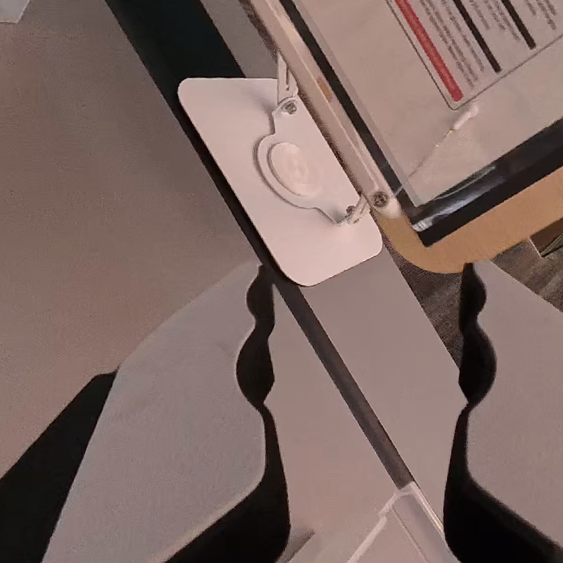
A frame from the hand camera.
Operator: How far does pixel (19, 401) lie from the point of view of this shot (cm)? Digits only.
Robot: 33.6
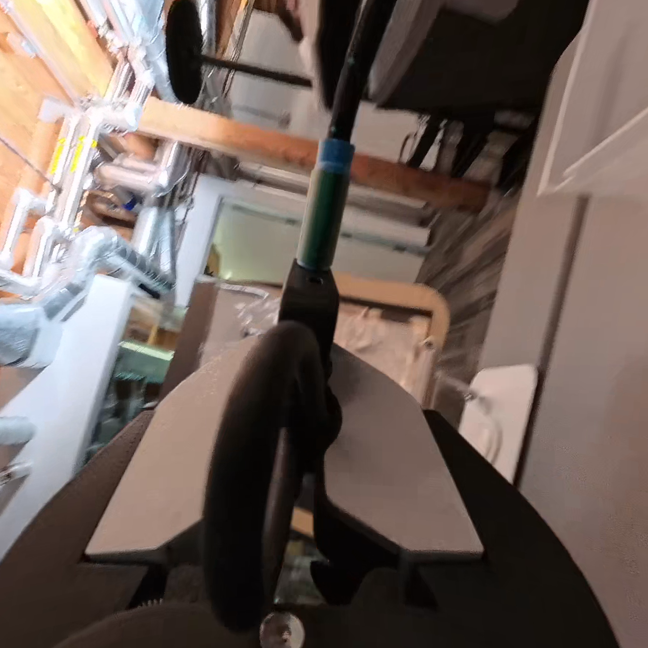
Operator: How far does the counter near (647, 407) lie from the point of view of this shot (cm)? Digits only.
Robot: 32.2
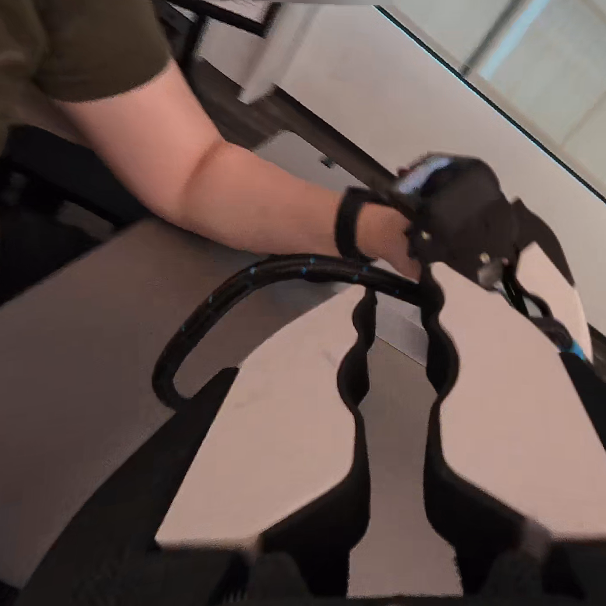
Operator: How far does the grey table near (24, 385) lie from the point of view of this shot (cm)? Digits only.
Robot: 36.1
